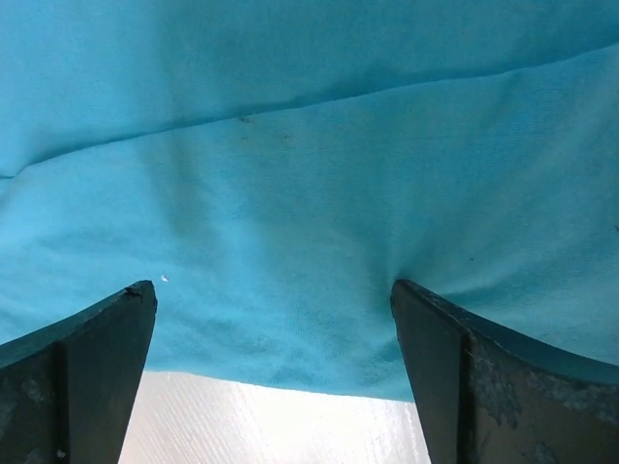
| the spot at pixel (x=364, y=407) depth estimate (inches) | 7.4 |
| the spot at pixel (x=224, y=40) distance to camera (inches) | 5.1 |
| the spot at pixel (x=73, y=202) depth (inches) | 7.0 |
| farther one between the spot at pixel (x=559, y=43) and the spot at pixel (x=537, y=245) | spot at pixel (x=537, y=245) |
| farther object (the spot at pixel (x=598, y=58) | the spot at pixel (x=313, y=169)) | spot at pixel (x=313, y=169) |
